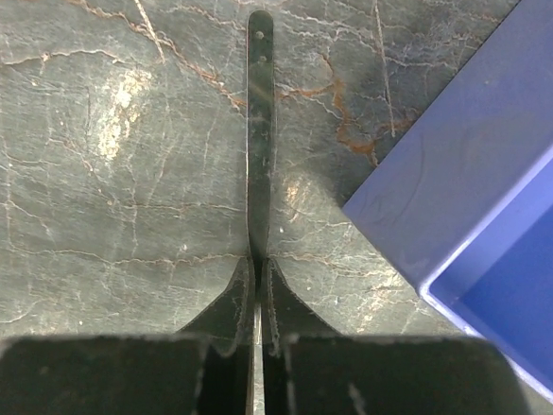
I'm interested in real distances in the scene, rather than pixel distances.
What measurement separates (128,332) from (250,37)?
12.7 centimetres

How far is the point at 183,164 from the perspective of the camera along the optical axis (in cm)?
13.8

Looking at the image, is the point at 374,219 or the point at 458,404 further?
the point at 374,219

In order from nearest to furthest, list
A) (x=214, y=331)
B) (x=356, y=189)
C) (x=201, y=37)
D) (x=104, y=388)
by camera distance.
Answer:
(x=104, y=388) → (x=214, y=331) → (x=201, y=37) → (x=356, y=189)

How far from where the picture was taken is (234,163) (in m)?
0.140

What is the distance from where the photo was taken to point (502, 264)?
15.7cm

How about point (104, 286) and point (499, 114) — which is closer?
point (499, 114)

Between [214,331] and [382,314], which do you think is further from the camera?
[382,314]

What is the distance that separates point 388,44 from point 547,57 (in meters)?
0.051

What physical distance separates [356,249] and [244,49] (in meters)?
0.090

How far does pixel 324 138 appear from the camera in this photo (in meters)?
0.142

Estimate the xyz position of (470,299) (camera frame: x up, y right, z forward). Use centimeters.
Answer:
(-3.9, 8.3, 15.9)

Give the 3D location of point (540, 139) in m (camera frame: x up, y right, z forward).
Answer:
(0.015, 0.057, 0.082)

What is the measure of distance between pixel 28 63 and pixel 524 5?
0.172 meters

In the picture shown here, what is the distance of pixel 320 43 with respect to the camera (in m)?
0.133

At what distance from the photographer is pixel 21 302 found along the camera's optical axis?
144 millimetres

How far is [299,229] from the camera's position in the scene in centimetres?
15.1

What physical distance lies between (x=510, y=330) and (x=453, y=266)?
3.3 cm

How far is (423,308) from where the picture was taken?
169 millimetres

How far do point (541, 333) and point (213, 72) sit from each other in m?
0.144

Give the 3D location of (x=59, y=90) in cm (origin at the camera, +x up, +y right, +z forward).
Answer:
(4.1, -7.6, 12.6)

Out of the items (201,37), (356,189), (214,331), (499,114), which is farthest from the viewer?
(356,189)

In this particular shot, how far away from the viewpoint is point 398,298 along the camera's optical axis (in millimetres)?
166
